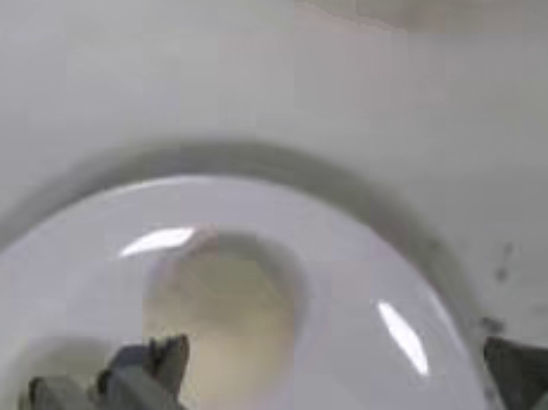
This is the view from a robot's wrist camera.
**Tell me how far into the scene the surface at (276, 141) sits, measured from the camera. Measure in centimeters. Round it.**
That's 45 cm.

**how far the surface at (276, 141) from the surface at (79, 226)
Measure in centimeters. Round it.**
They're about 12 cm apart.

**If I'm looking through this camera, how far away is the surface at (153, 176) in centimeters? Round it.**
It's 45 cm away.

